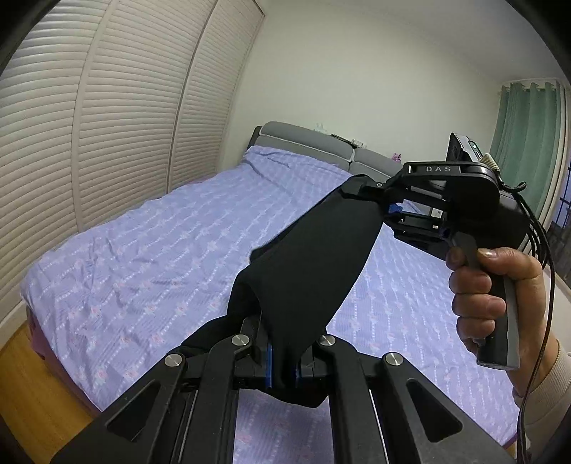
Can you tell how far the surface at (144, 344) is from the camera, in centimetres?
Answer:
28.7 centimeters
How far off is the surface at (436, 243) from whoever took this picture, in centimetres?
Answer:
17.0 centimeters
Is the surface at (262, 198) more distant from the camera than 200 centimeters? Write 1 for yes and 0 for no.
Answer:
0
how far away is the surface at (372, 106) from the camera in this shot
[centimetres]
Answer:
173.6 centimeters
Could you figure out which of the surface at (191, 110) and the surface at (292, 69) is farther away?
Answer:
the surface at (292, 69)
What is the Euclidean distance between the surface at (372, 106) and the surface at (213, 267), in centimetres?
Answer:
213.3 centimeters
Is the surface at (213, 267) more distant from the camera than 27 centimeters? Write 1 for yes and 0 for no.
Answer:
1
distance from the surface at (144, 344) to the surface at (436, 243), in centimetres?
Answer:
43.0 centimeters
